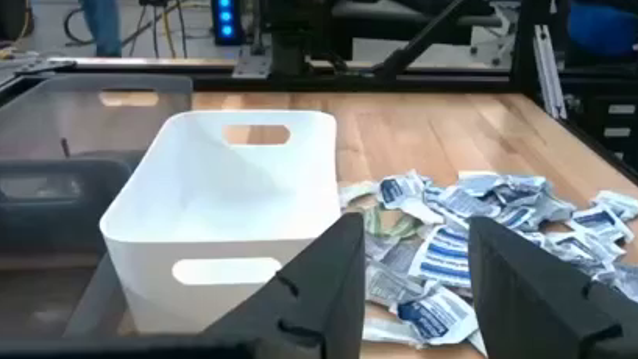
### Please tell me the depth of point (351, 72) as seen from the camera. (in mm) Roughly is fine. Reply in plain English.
Point (351, 72) sits about 772 millimetres away.

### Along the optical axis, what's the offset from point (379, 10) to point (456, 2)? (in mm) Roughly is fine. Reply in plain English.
Approximately -247 millimetres.

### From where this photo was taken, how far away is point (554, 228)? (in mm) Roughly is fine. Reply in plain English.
Approximately 410 millimetres.

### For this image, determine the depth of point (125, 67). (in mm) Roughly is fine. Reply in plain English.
Depth: 787 millimetres.

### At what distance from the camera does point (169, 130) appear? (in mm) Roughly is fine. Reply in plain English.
417 millimetres from the camera.

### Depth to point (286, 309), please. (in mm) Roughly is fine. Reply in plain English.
I'd say 67 millimetres.

